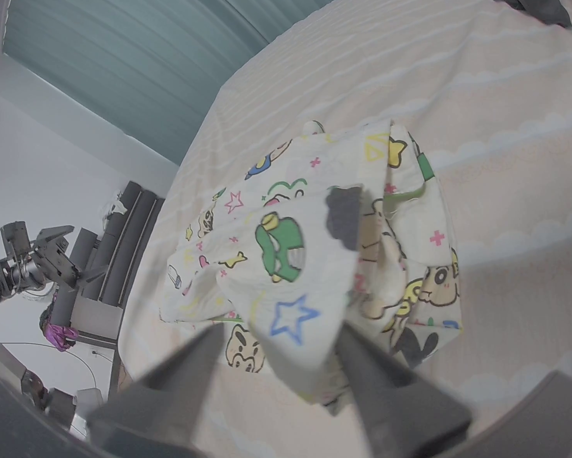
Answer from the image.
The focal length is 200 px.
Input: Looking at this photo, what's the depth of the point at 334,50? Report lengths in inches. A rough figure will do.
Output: Roughly 13 in.
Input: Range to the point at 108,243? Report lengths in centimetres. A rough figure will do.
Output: Close to 140 cm.
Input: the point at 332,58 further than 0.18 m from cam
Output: yes
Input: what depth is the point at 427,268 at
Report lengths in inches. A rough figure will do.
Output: It's about 4 in away.
